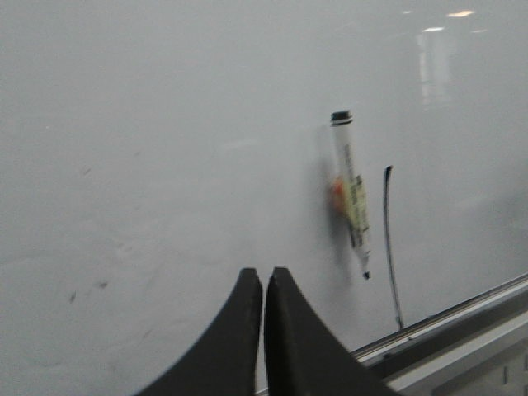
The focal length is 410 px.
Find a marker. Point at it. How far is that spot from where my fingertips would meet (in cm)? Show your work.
Where the fingertips would meet: pixel (263, 297), depth ≈ 11.6 cm
Marker: pixel (355, 195), depth ≈ 31.1 cm
Ahead = object depth - fingertip depth = 31.1 - 11.6 = 19.5 cm
Right of the fingertips ≈ 7.0 cm
Down from the fingertips ≈ -2.2 cm
Total distance = sqrt(ahead^2 + right^2 + down^2) = sqrt(19.5^2 + 7.0^2 + (-2.2)^2) = 20.8 cm
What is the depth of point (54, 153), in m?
0.234
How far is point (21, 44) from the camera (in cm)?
22.1
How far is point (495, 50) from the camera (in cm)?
39.5
